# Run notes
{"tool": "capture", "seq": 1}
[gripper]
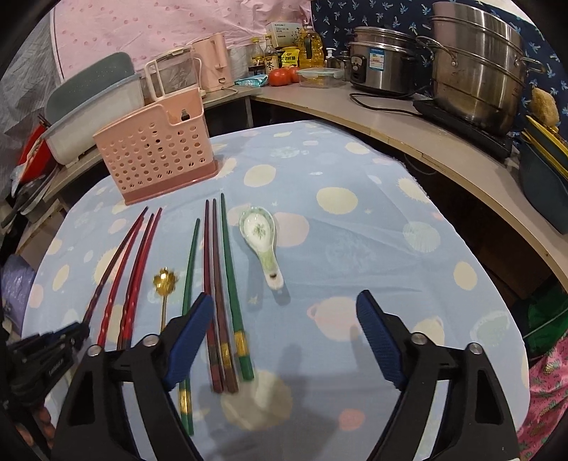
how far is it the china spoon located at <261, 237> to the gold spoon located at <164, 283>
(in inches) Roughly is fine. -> about 4in
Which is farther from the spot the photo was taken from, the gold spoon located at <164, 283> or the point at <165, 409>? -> the gold spoon located at <164, 283>
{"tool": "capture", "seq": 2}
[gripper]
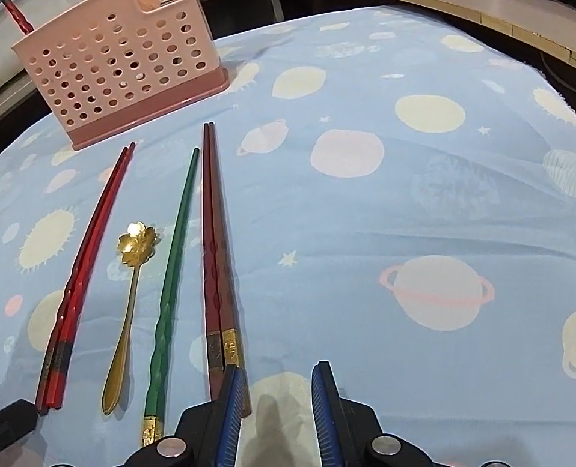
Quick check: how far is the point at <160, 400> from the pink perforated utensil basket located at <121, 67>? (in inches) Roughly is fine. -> about 12in
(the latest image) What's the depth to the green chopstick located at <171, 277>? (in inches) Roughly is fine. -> about 8in
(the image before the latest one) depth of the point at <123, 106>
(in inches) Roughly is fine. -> about 18in
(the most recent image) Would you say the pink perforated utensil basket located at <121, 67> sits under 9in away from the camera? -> no
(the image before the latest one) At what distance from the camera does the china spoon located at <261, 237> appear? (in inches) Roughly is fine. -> about 9in
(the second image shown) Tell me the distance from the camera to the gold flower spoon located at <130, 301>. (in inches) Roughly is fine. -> about 8in
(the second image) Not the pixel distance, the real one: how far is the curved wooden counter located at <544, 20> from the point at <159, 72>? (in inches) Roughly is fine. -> about 17in
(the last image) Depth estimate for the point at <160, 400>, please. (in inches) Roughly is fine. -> about 6in
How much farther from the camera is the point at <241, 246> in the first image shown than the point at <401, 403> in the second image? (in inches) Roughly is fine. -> 4in
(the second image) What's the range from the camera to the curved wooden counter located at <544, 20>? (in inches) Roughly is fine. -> about 12in
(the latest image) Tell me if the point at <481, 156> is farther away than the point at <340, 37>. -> no
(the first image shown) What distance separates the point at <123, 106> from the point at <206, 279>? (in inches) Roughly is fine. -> about 27in
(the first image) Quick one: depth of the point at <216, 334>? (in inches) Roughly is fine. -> about 7in
